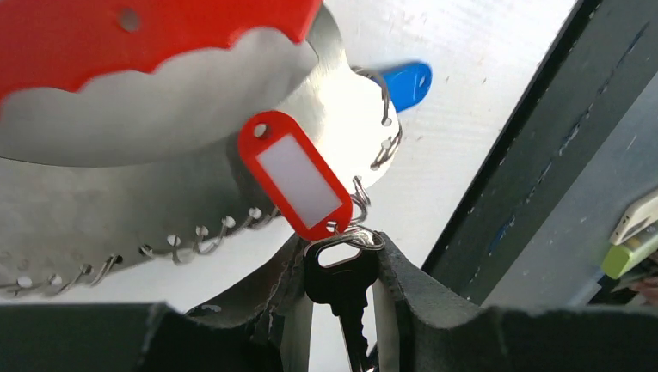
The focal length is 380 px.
Q1. When you look at this photo, can you tell me which of the two, pixel (x=271, y=310) or pixel (x=453, y=139), is positioned farther away from the camera that took it? Answer in a sentence.
A1. In this photo, of pixel (x=271, y=310) and pixel (x=453, y=139), the more distant one is pixel (x=453, y=139).

Q2. From the viewpoint of this shot, is pixel (x=463, y=152) under 40 centimetres away? Answer yes or no.
A2. Yes

Q3. What is the distance between pixel (x=272, y=87) and pixel (x=453, y=139), measured point to point? Tell me briefly.
A3. The distance separating pixel (x=272, y=87) and pixel (x=453, y=139) is roughly 13.8 centimetres.

Q4. Pixel (x=413, y=222) — depth? Tell me briefly.
A4. Judging by eye, pixel (x=413, y=222) is 25.9 centimetres from the camera.

Q5. how far away is pixel (x=271, y=310) from pixel (x=405, y=279)
Tell me briefly.
A5. The distance of pixel (x=405, y=279) from pixel (x=271, y=310) is about 3.6 centimetres.

Q6. Length of the straight line joining pixel (x=463, y=152) and pixel (x=395, y=173)? Answer in a sentence.
A6. Pixel (x=395, y=173) lies at a distance from pixel (x=463, y=152) of about 5.3 centimetres.

Q7. Range to pixel (x=272, y=87)? Answer in a sentence.
A7. From where the picture was taken, pixel (x=272, y=87) is about 13.0 centimetres away.

Q8. Pixel (x=395, y=173) or pixel (x=405, y=279): which one is nearer the camera? Answer in a sentence.
A8. In the depth comparison of pixel (x=395, y=173) and pixel (x=405, y=279), the closer one is pixel (x=405, y=279).

